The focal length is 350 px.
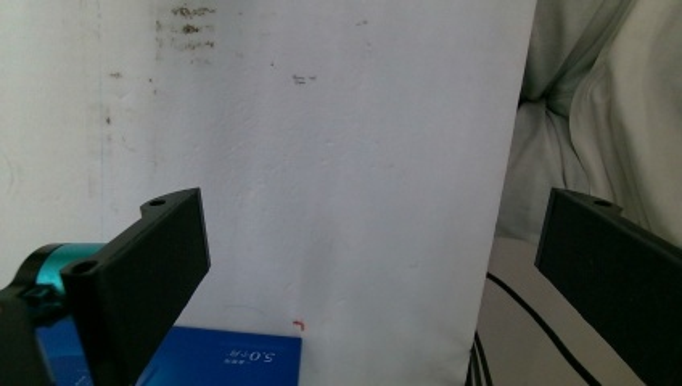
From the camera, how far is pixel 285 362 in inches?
10.13

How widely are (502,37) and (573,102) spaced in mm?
187

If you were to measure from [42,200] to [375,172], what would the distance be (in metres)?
0.242

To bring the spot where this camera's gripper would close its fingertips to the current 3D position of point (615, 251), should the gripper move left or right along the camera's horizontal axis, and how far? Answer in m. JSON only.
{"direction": "right", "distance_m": 0.050}

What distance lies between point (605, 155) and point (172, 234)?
1.403 feet

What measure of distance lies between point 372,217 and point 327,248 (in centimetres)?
4.2

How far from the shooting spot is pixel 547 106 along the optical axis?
425mm

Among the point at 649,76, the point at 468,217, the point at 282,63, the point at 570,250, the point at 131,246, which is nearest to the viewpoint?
the point at 131,246

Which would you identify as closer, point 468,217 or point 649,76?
point 468,217

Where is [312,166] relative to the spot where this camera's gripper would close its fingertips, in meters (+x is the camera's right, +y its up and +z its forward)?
(-0.031, 0.027, 0.145)

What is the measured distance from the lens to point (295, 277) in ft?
0.890

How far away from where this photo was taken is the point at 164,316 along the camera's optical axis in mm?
76

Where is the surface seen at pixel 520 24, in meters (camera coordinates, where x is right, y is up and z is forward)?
(0.129, 0.122, 0.251)

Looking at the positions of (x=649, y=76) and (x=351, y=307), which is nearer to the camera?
(x=351, y=307)

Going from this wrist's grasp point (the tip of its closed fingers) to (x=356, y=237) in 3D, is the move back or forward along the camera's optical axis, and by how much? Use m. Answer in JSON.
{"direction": "forward", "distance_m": 0.156}

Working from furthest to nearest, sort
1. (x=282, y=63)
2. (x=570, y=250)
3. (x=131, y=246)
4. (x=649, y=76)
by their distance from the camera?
(x=649, y=76) > (x=282, y=63) > (x=570, y=250) > (x=131, y=246)

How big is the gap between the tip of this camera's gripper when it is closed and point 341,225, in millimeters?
155

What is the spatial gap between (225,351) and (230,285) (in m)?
0.048

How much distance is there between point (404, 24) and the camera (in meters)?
0.246

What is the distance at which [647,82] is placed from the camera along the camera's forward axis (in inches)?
13.49

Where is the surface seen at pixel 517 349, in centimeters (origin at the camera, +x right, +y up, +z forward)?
(52.3, -46.7, 103.2)

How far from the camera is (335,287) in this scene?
0.275 meters

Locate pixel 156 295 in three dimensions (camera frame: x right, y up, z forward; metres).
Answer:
(-0.039, -0.022, 0.074)

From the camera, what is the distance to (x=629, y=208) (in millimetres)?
364

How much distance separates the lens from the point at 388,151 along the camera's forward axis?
0.853 ft

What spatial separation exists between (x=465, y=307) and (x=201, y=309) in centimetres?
21.1

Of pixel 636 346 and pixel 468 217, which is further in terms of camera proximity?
pixel 468 217
